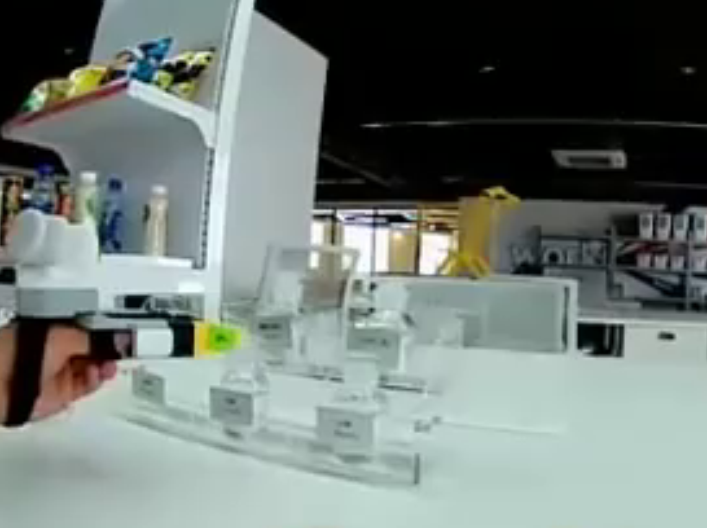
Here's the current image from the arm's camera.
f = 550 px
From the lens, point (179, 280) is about 126.1cm away.
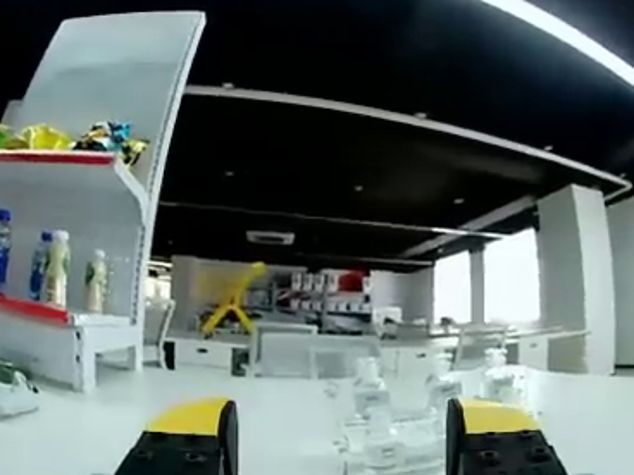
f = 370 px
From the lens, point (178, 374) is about 102.1cm away.
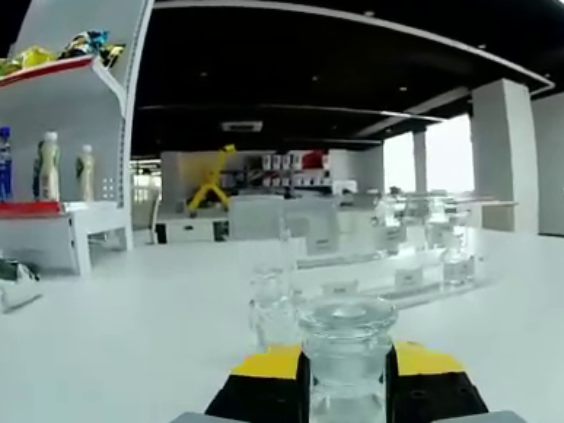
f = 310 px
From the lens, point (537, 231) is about 343.6cm away.
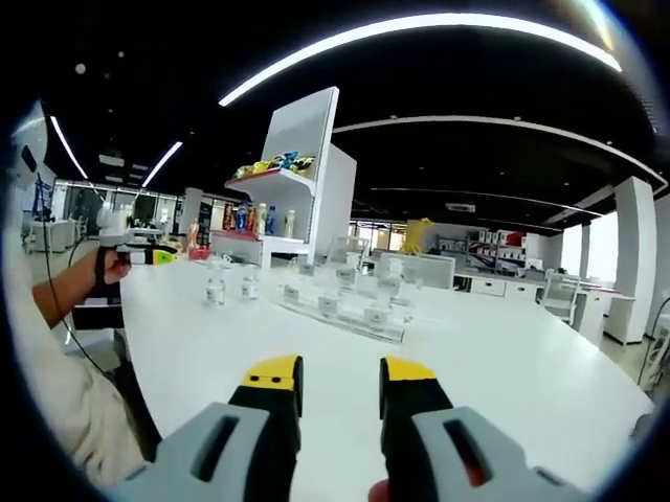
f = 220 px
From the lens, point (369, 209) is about 568.9cm away.
